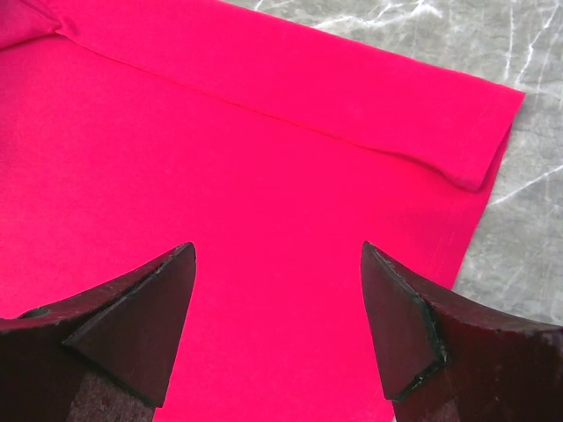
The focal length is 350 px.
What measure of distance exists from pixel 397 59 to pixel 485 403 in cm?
27.2

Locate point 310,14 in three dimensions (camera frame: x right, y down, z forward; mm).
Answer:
(20, -169, 298)

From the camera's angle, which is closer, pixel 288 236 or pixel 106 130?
pixel 288 236

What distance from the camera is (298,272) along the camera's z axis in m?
0.29

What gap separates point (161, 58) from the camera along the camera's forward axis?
1.030 feet

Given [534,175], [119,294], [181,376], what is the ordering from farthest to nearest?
[181,376], [534,175], [119,294]

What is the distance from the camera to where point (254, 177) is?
299 mm

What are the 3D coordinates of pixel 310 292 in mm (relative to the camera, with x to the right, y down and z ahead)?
(18, 69, 289)

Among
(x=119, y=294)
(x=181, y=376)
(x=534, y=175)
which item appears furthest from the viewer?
(x=181, y=376)

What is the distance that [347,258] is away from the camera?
0.28 m

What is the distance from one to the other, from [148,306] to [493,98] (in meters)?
0.28

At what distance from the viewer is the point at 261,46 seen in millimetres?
297

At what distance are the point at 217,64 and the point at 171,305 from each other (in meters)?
0.24

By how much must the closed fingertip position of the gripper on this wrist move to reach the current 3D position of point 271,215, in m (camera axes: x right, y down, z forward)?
(-0.009, -0.013, 0.146)

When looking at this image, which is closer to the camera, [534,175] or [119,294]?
[119,294]

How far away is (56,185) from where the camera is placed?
1.088ft

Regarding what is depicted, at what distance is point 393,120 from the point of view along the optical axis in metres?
0.28

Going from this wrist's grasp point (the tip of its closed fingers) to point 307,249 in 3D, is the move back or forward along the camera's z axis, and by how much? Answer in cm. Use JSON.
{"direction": "forward", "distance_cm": 14.0}

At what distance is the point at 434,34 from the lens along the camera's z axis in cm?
28.1

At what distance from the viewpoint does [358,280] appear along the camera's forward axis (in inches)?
11.11

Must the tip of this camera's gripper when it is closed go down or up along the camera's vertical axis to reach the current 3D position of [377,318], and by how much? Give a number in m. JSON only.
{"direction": "down", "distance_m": 0.020}

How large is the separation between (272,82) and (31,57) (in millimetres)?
248

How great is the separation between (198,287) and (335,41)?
0.790 ft

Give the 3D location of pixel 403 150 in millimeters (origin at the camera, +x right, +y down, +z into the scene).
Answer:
(90, -46, 270)

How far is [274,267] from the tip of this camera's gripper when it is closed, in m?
0.15

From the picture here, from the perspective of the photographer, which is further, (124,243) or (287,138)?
(124,243)

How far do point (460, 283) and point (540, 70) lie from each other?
0.585ft
